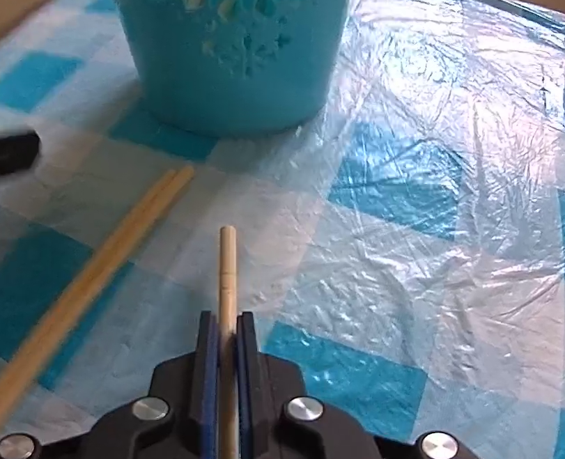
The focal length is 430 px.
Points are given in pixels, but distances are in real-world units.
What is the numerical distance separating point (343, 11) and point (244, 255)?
0.111m

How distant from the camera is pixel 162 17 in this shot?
0.142 meters

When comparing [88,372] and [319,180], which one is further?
[319,180]

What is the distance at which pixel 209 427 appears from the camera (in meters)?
0.076

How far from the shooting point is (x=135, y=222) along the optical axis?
0.161 metres

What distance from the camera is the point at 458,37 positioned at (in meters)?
0.263

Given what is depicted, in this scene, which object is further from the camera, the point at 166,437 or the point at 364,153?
the point at 364,153

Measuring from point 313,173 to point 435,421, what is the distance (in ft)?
0.366

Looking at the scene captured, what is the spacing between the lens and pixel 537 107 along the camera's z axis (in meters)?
0.224

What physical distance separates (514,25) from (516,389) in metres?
0.292

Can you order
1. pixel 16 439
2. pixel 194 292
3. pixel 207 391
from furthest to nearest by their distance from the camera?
pixel 194 292 → pixel 207 391 → pixel 16 439

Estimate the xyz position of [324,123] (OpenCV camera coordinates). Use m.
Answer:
(0.021, -0.051, 0.203)

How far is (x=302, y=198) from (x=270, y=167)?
0.022 m

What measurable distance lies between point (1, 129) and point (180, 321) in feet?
0.517

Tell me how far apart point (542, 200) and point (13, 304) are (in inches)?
9.28

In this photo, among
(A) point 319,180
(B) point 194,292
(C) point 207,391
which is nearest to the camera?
(C) point 207,391

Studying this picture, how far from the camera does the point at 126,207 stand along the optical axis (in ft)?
0.553

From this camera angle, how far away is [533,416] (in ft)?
0.395

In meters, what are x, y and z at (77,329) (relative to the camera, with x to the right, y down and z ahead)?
(-0.071, 0.035, 0.134)

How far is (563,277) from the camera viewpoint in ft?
0.509

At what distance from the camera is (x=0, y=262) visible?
0.483 feet

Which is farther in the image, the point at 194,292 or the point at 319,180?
the point at 319,180

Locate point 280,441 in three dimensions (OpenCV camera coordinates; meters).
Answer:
(0.001, 0.040, 0.075)
